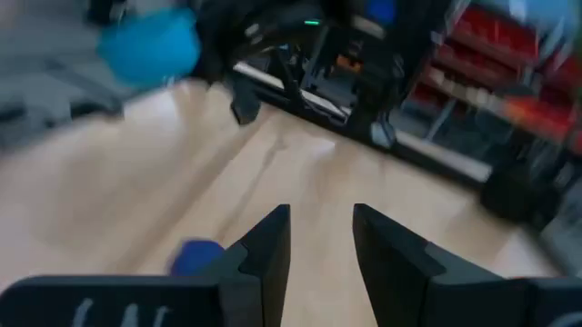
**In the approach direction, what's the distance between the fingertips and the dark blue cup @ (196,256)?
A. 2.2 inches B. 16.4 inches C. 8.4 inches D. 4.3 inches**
D

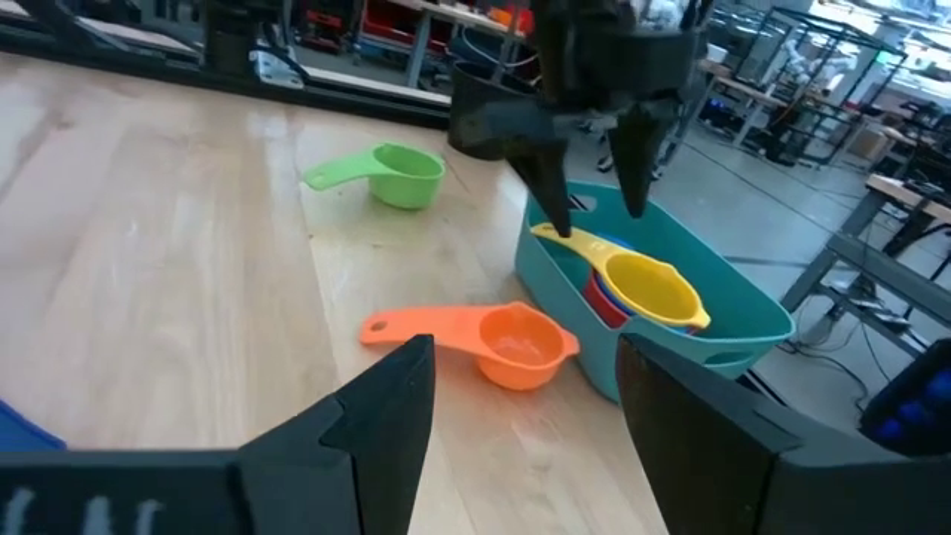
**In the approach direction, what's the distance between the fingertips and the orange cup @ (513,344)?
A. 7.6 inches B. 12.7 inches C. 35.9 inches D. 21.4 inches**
A

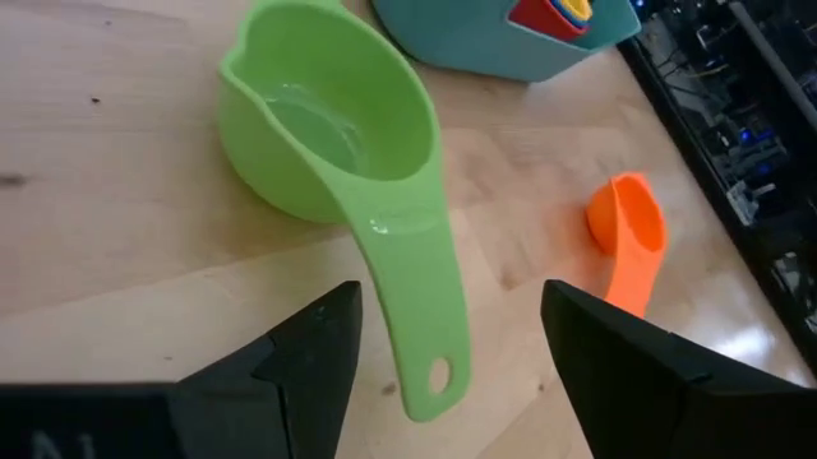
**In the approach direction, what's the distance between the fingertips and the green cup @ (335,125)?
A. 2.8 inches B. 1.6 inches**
A

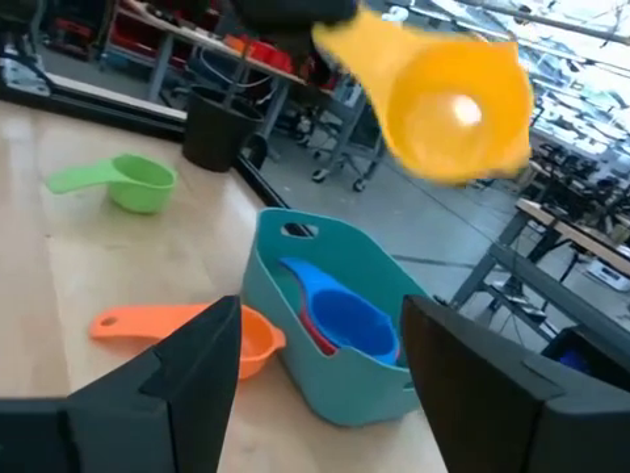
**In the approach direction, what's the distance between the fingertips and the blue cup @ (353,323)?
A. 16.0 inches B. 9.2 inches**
B

